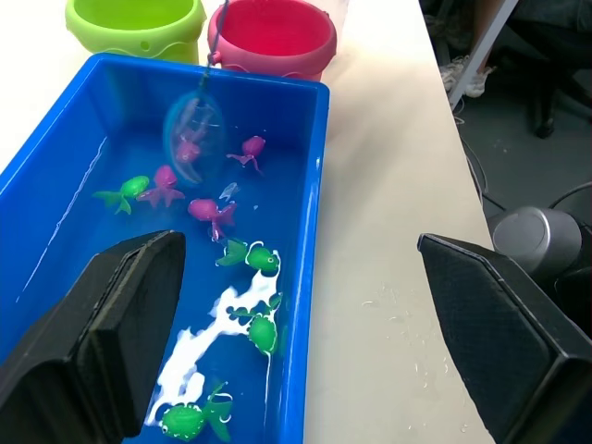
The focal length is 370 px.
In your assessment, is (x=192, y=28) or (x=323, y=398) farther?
(x=192, y=28)

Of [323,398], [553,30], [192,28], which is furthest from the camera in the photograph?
[553,30]

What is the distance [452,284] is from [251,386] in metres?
0.147

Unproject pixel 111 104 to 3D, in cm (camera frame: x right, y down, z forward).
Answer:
(-13.4, -9.1, 26.9)

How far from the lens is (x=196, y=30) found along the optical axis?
0.284 meters

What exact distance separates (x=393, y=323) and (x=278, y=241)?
0.091m

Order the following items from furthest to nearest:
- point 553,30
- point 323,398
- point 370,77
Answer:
point 553,30
point 370,77
point 323,398

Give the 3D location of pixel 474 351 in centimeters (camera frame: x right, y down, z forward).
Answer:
(3.7, 2.5, 7.2)

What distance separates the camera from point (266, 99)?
26.4 centimetres

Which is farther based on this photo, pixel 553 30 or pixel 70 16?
pixel 553 30

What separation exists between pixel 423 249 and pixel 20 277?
0.746 feet

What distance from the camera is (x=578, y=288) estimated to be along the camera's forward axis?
31.6 cm

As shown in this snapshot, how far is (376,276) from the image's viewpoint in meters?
0.251

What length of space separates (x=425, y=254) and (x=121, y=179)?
0.240m

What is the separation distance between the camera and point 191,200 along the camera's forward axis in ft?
0.850

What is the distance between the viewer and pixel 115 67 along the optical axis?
0.261 metres

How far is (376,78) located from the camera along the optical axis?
0.411m

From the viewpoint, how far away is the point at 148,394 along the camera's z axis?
71 mm

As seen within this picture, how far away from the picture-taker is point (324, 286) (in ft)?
0.785

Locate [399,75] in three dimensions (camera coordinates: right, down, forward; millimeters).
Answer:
(125, -175, 418)

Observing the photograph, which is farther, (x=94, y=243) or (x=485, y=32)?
(x=485, y=32)

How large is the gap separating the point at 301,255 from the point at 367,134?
208 mm

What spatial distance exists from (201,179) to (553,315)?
239 mm
